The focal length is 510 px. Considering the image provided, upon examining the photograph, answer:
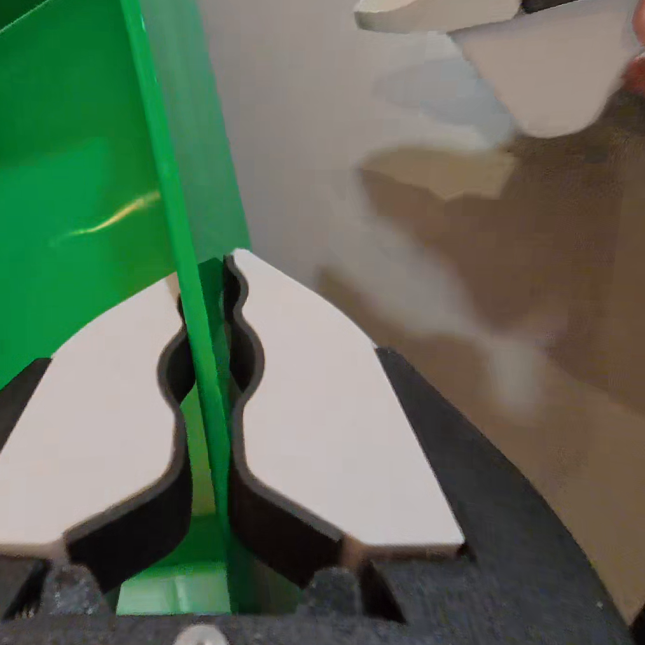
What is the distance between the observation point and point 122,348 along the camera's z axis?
0.297 feet

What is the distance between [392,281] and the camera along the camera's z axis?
8.59 inches

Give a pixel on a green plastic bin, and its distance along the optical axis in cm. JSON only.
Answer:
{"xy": [9, 173], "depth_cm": 23.2}

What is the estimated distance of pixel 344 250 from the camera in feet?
0.726

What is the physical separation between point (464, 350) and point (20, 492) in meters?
0.176

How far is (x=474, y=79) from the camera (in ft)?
0.716

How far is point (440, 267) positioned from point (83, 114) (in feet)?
0.584

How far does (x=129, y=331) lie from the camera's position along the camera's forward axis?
3.74 inches

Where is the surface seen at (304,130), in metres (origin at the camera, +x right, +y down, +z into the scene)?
(-0.010, -0.084, 0.226)

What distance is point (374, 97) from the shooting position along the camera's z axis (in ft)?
0.730

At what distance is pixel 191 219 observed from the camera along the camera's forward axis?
0.110m

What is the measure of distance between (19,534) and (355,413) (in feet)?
0.170

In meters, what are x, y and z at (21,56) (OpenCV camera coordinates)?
(-0.156, -0.139, 0.236)

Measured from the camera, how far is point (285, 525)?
0.069m
